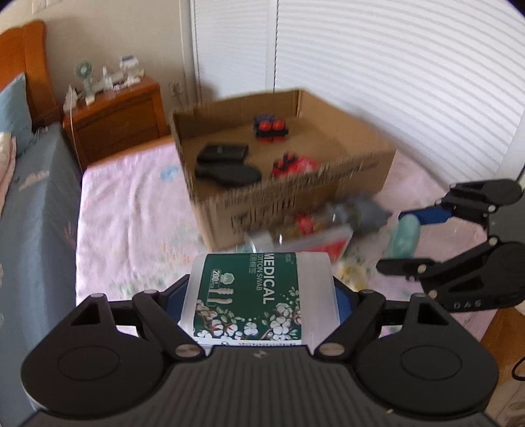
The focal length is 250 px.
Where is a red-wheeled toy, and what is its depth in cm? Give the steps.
Location: (292, 163)
Edges: (273, 166), (311, 159)
Size in pixels = √((311 − 273)² + (166 − 159)²) = 39 px
Actual size ≈ 4.9 cm
Distance from the camera = focal length × actual size ÷ size in pixels = 250 × 4.9 ÷ 39 = 31.4 cm
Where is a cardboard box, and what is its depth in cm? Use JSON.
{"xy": [219, 220], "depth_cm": 22.3}
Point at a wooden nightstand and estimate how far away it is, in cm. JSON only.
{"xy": [124, 119], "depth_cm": 91.6}
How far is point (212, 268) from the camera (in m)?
0.13
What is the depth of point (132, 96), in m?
0.87
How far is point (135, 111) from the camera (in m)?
0.92
